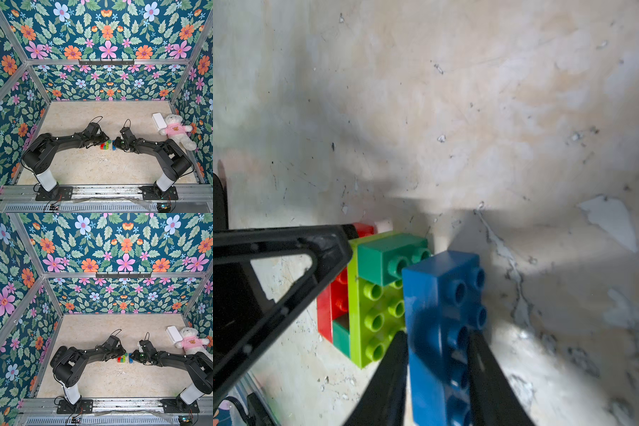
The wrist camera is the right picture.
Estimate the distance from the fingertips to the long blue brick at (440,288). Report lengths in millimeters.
26 millimeters
